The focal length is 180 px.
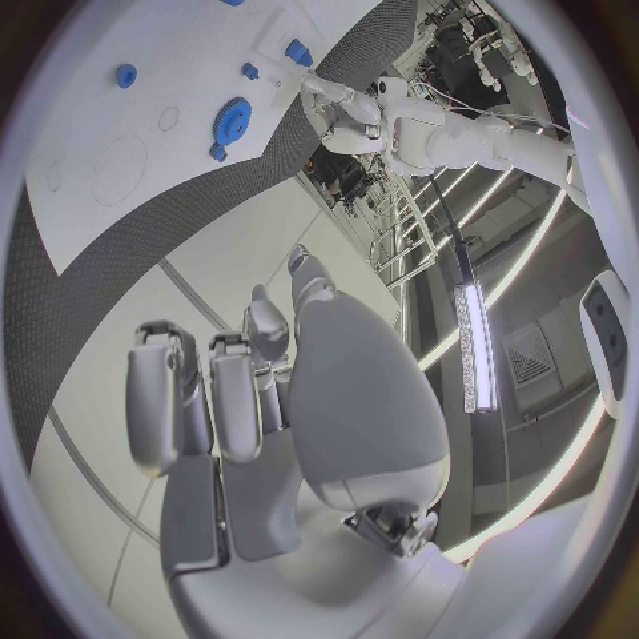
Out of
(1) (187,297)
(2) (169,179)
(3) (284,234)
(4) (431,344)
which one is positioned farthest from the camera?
(4) (431,344)

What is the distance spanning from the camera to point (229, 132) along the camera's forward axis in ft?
0.555

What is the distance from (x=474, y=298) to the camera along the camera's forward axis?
495mm

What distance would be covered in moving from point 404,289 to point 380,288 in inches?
54.74

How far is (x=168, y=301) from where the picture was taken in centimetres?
78.9

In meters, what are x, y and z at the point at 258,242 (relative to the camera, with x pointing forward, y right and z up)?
(1.004, -0.324, 0.362)

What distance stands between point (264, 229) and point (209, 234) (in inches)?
12.64

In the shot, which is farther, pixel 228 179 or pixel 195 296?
pixel 195 296

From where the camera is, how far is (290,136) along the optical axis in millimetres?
353

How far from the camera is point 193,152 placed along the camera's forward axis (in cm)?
16.3

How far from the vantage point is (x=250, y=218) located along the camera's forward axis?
95.4 centimetres

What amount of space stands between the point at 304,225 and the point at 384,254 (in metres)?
1.921

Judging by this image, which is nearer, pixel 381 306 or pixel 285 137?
pixel 285 137

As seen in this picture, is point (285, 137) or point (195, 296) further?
point (195, 296)

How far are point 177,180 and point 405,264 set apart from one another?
2.995 meters

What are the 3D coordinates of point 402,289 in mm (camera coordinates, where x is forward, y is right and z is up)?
(2396, 1294, 338)

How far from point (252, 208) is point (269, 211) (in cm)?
10.7

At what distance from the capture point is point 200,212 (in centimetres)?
28.6

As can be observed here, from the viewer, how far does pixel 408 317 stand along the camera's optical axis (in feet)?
7.693

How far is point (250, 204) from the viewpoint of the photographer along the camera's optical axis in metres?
0.932

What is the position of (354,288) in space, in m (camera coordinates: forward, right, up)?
(1.244, 0.294, 0.173)

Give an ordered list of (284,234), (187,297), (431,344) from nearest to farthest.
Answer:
(187,297)
(284,234)
(431,344)

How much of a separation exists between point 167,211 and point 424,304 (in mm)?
2823
